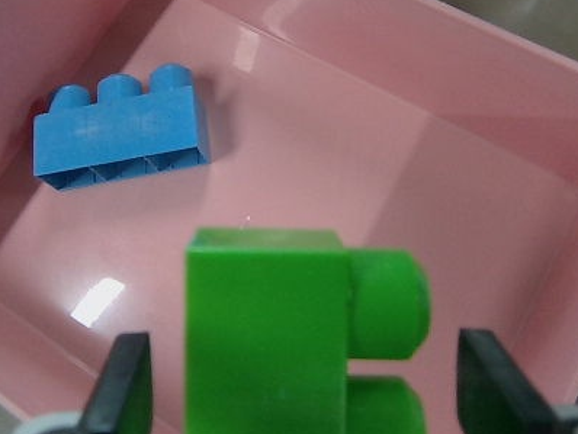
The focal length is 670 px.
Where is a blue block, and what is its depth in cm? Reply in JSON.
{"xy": [135, 132], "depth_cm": 36.9}
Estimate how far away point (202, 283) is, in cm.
15.1
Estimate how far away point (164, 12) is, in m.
0.425
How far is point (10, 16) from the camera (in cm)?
35.0
